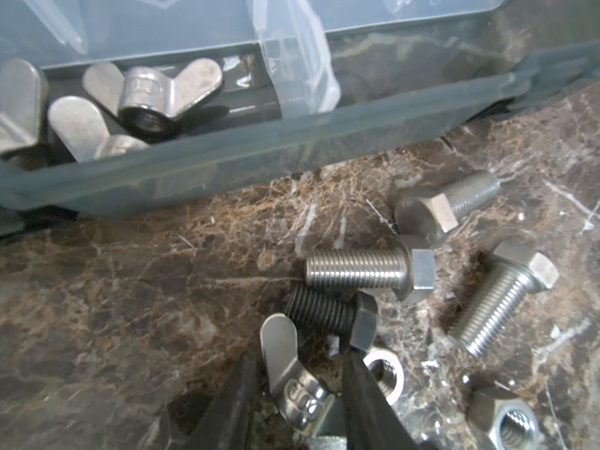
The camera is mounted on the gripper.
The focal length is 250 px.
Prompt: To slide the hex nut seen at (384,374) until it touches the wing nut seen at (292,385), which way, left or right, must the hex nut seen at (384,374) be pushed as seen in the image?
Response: left

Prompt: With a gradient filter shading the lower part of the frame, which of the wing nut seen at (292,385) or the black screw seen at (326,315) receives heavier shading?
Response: the wing nut

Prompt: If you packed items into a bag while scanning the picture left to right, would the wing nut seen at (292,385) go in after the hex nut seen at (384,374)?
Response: no

